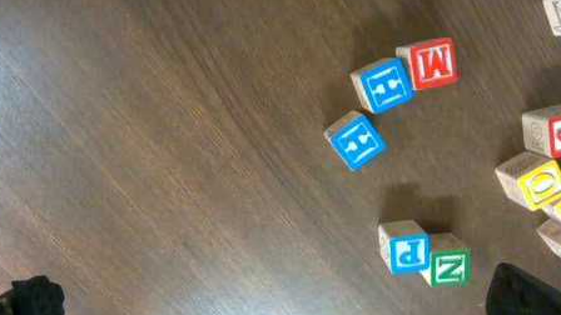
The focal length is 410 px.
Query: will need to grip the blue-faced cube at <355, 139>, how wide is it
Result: 1.2 inches.
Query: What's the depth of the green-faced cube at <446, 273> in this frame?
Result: 12.4 inches.
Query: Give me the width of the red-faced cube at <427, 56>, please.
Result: 1.3 inches.
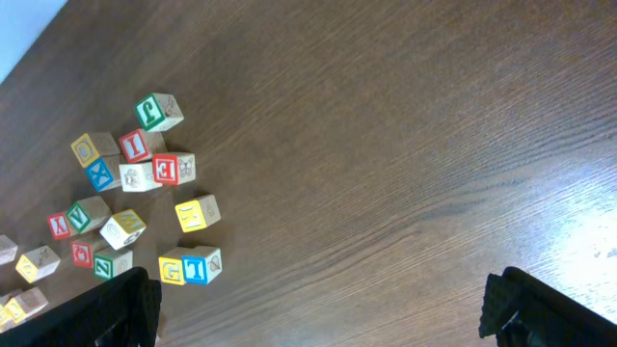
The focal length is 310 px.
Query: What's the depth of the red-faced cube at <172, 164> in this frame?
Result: 12.6 inches.
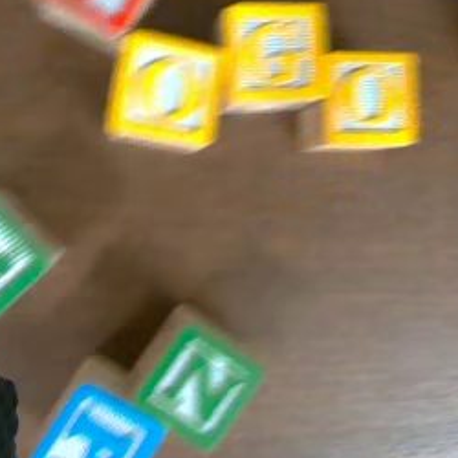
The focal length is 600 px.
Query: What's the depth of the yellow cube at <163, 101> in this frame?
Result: 7.1 inches.
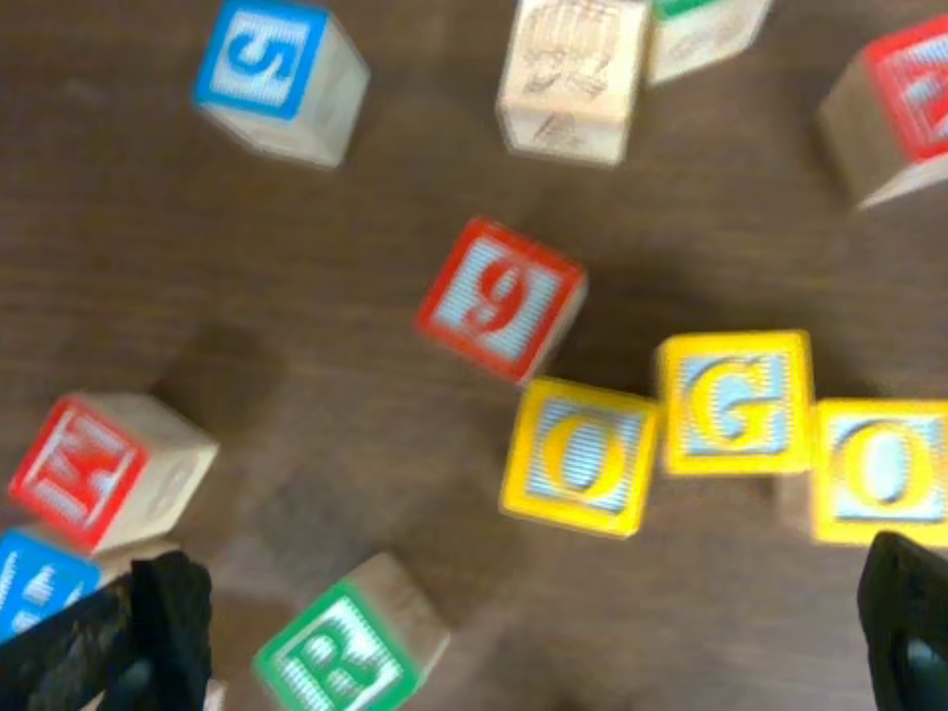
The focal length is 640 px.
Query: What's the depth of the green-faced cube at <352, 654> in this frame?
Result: 5.8 inches.
